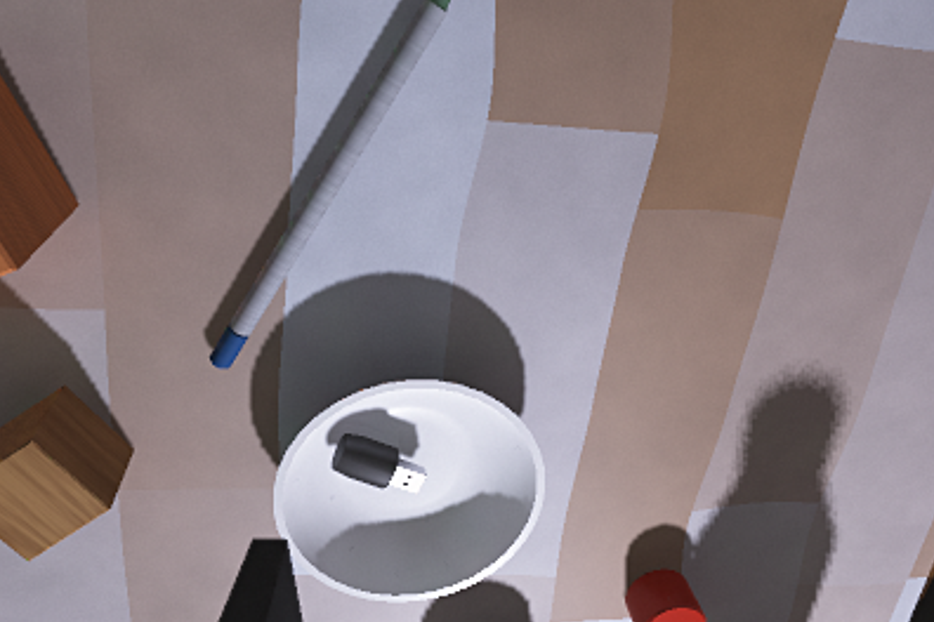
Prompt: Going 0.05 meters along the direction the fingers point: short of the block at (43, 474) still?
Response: Yes

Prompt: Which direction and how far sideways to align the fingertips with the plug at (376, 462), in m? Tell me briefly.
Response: My estimate is 0.056 meters left.

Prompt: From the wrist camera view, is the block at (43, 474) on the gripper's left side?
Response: Yes

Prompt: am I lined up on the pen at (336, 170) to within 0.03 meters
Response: No

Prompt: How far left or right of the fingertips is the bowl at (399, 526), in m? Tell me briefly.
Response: It comes to 0.051 meters left.

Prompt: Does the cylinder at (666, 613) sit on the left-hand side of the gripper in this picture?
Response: No

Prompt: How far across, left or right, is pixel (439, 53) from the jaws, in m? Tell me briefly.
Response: 0.033 meters left, roughly.

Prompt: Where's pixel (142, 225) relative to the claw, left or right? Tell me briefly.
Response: I'd say left.

